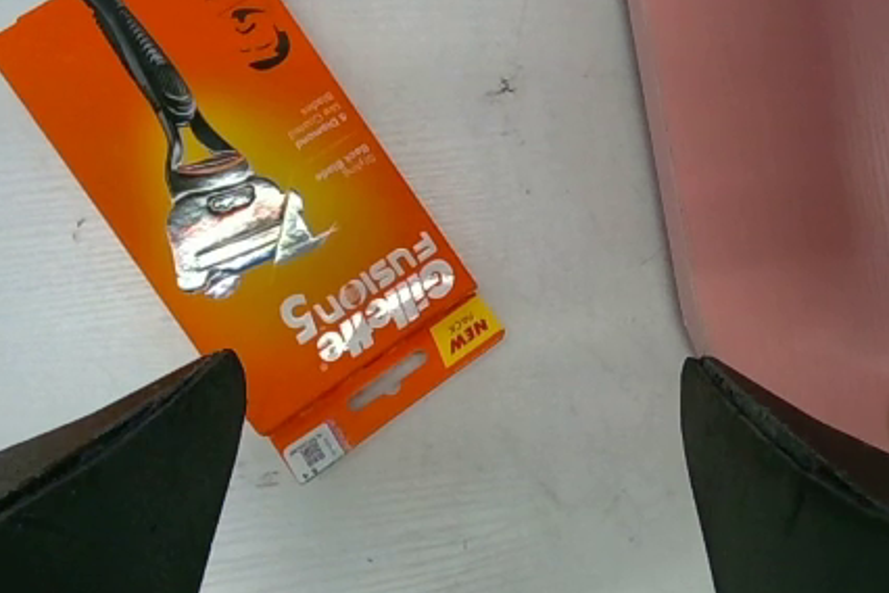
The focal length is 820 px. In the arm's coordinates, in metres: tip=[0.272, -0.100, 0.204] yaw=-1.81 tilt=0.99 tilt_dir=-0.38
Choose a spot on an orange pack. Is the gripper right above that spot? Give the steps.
Orange pack: pixel (174, 82)
Where the gripper would land: (396, 356)
Gap right in the picture ≈ -0.084 m
Gap up in the picture ≈ 0.101 m
Picture right, in the arm's axes = (cos(yaw), sin(yaw)) = (cos(-1.81), sin(-1.81)) = (-0.237, -0.972)
Picture up, in the arm's axes = (-sin(yaw), cos(yaw)) = (0.972, -0.237)
Move = gap right * picture right + gap up * picture up = -0.084 * (-0.237, -0.972) + 0.101 * (0.972, -0.237) = (0.118, 0.058) m
New position = tip + move = (0.272, -0.100) + (0.118, 0.058) = (0.390, -0.042) m
Distance to move = sqrt(0.118^2 + 0.058^2) = 0.131 m
Lined up (within 0.02 m)? 0.131 >= 0.02, so no
